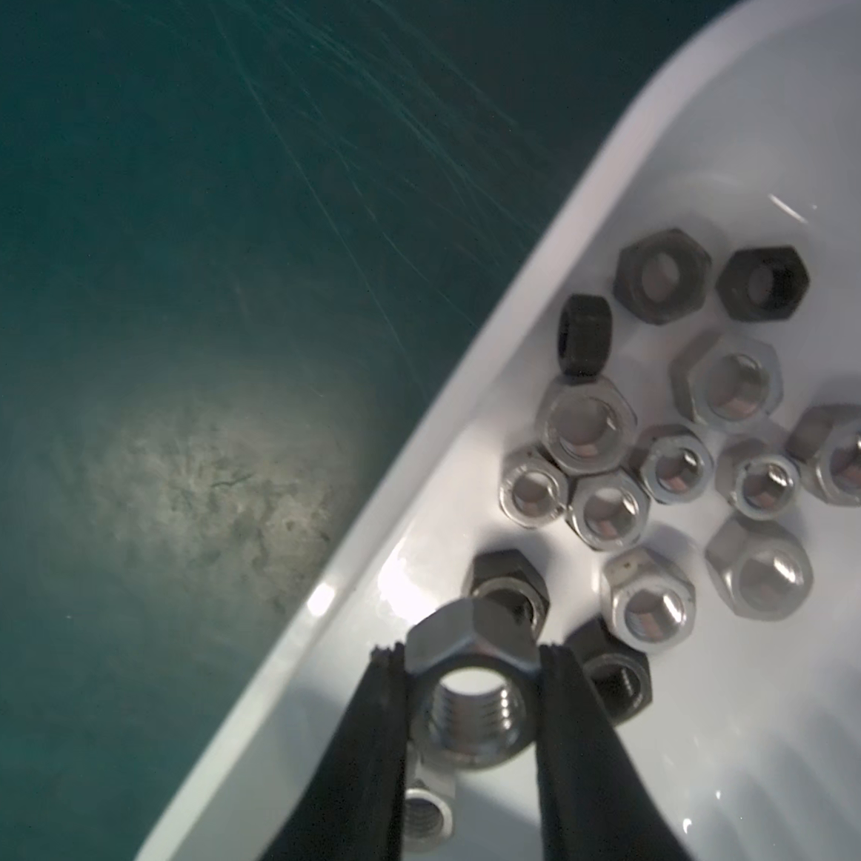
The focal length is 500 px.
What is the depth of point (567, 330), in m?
0.131
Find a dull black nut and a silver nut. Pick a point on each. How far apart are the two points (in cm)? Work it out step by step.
Dull black nut: pixel (613, 663), depth ≈ 14.9 cm
Silver nut: pixel (845, 441), depth ≈ 14.2 cm
Difference across the image ≈ 9.0 cm
Depth difference = 14.9 - 14.2 = 0.7 cm
Straight-line distance = √(difference across the image² + depth difference²) = √(9.0² + 0.7²) = 9.0 cm
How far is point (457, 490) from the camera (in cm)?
14.8
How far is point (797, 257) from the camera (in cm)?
12.9
